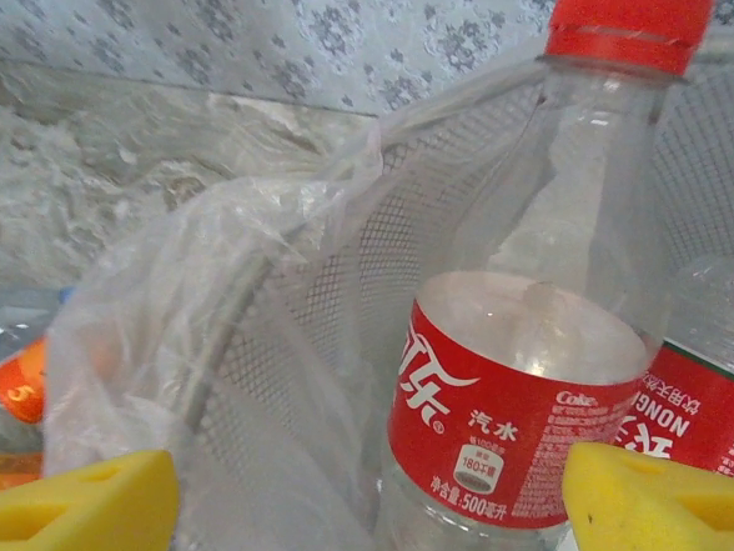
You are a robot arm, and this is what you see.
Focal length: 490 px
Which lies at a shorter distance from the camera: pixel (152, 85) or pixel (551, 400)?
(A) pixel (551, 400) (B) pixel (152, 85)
(A) pixel (551, 400)
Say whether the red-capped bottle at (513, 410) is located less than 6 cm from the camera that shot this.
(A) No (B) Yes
(A) No
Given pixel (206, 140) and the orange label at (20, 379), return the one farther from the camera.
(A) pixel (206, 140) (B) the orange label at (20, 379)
(A) pixel (206, 140)
